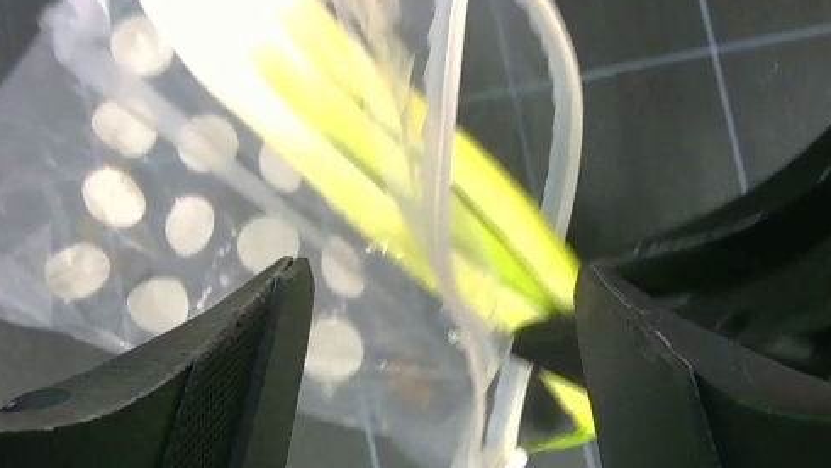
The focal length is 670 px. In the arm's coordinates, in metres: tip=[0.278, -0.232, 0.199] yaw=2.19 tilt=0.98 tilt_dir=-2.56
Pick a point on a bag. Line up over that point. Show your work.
Bag: pixel (133, 197)
Where the gripper would land: (432, 278)
Error right in the picture ~ -0.139 m
Error up in the picture ~ 0.036 m
Picture right, in the arm's axes = (cos(yaw), sin(yaw)) = (cos(2.19), sin(2.19)) = (-0.580, 0.814)
Picture up, in the arm's axes = (-sin(yaw), cos(yaw)) = (-0.814, -0.580)
Move = error right * picture right + error up * picture up = -0.139 * (-0.580, 0.814) + 0.036 * (-0.814, -0.580) = (0.051, -0.134) m
Target = tip + move = (0.278, -0.232) + (0.051, -0.134) = (0.329, -0.366) m
Length of the move = sqrt(0.051**2 + (-0.134)**2) = 0.143 m
Lined up already (within 0.02 m)? 0.143 >= 0.02, so no
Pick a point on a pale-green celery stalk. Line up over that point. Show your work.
Pale-green celery stalk: pixel (338, 70)
Where the gripper would land: (432, 278)
Error right in the picture ~ -0.033 m
Error up in the picture ~ 0.074 m
Picture right, in the arm's axes = (cos(yaw), sin(yaw)) = (cos(2.19), sin(2.19)) = (-0.580, 0.814)
Picture up, in the arm's axes = (-sin(yaw), cos(yaw)) = (-0.814, -0.580)
Move = error right * picture right + error up * picture up = -0.033 * (-0.580, 0.814) + 0.074 * (-0.814, -0.580) = (-0.041, -0.070) m
Target = tip + move = (0.278, -0.232) + (-0.041, -0.070) = (0.237, -0.302) m
Length of the move = sqrt((-0.041)**2 + (-0.070)**2) = 0.081 m
Lined up already (within 0.02 m)? 0.081 >= 0.02, so no
